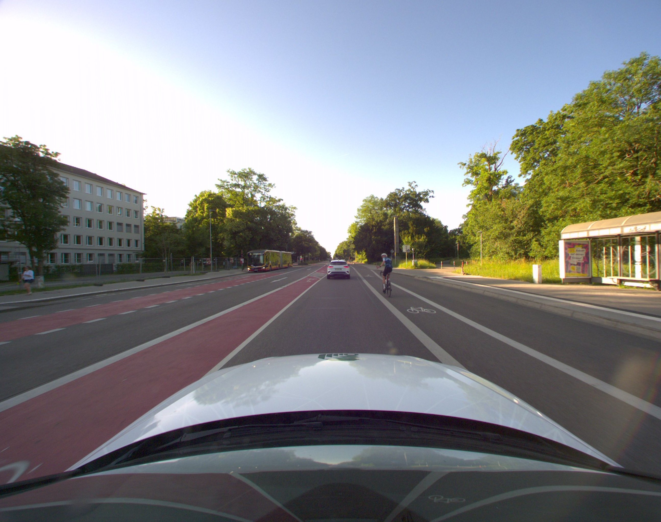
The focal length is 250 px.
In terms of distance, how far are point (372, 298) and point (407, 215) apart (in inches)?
2139

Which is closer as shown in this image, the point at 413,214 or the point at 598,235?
the point at 598,235

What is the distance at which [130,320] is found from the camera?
22.4 feet

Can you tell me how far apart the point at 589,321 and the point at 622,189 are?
2123 centimetres

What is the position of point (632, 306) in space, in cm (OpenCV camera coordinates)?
(809, 126, 674)

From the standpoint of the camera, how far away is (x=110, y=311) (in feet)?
27.3

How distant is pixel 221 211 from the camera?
186 feet

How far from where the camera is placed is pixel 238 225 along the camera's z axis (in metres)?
48.7

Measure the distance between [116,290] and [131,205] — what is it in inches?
1969

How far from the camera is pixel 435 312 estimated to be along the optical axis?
23.0ft

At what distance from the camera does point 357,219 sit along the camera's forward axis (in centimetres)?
7481

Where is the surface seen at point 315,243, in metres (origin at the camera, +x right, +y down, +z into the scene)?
(-6.34, -4.91, 77.83)

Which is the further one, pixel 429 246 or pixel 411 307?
pixel 429 246

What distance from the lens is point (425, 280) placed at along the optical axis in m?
18.0

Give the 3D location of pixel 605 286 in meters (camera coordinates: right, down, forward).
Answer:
(12.69, 1.23, 11.59)

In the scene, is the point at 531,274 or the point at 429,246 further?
the point at 429,246

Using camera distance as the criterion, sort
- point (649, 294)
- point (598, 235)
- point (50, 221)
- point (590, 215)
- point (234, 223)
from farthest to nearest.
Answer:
point (234, 223) → point (50, 221) → point (590, 215) → point (598, 235) → point (649, 294)

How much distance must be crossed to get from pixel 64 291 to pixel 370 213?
6817 centimetres

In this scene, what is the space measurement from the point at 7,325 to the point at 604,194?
1391 inches

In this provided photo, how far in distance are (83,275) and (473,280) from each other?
169 ft

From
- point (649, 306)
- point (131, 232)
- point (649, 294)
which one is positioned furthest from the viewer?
point (131, 232)

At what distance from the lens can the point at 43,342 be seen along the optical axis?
4.95 m

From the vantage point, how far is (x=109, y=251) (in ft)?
162
